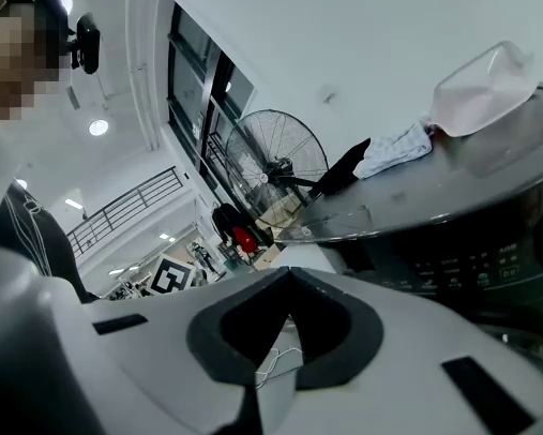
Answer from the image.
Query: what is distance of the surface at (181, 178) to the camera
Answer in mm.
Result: approximately 4989 mm
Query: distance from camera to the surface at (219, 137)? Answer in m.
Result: approximately 2.675 m
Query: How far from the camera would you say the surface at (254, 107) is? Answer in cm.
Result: approximately 162.4 cm
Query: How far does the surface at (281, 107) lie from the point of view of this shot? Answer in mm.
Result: approximately 982 mm
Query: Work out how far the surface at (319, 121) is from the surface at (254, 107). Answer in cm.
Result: approximately 115.2 cm
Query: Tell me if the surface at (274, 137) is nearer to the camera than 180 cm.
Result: yes
